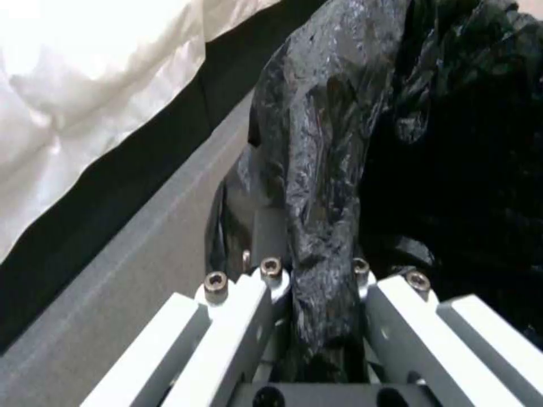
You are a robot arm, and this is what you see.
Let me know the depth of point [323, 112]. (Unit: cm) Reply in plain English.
It's about 10.2 cm away.
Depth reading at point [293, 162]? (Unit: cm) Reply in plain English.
It's 10.2 cm away.
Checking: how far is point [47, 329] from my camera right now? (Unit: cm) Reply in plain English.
The depth is 29.8 cm.
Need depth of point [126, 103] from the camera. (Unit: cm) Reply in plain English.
It's roughly 31.0 cm from the lens.
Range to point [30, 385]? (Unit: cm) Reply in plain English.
Somewhere near 28.6 cm.
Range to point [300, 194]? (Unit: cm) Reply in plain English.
9.9 cm, roughly.
